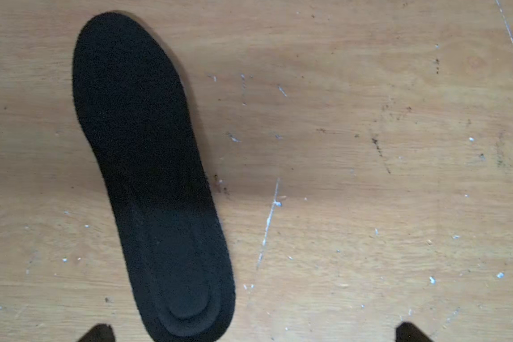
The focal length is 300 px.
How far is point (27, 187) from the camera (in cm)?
21.5
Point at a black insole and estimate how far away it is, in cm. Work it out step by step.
Location: (150, 184)
Edge pixels: (108, 195), (202, 165)
Apparent size = sqrt((202 - 108)**2 + (195 - 165)**2) = 99 px
Real size ~ 7.0 cm
Depth = focal length * real size / apparent size = 300 * 7.0 / 99 = 21.2 cm
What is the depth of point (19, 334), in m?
0.199
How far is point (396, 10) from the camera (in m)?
0.236
